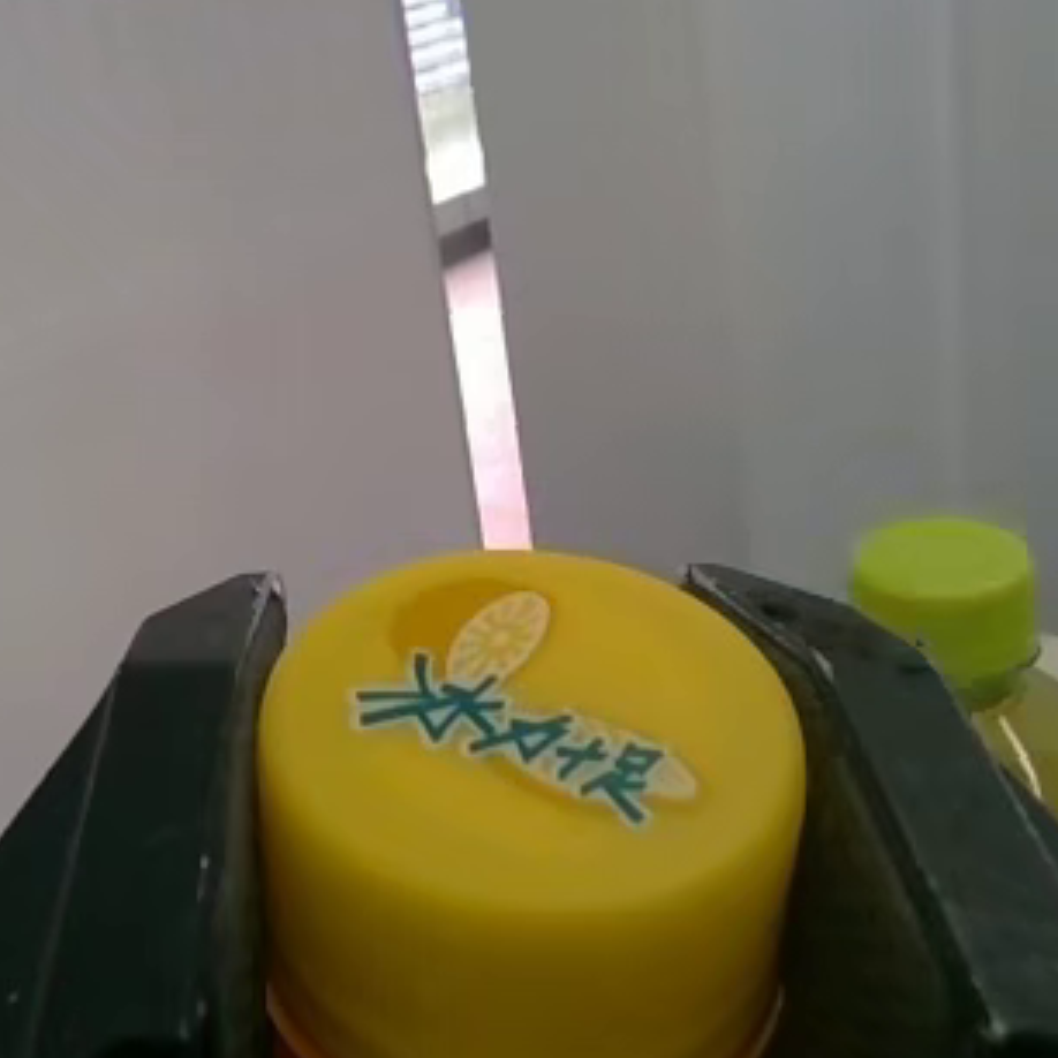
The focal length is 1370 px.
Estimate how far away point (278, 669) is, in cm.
8.0
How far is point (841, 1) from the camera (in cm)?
82.6
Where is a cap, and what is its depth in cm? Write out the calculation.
Pixel: (527, 765)
Edge pixels: (264, 852), (793, 852)
Size in the image = 793 − 264 = 529 px
Physical size ≈ 2.7 cm
Distance = focal length × physical size ÷ size in the image = 1370 × 2.7 ÷ 529 = 7.0 cm
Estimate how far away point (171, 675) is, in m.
0.077
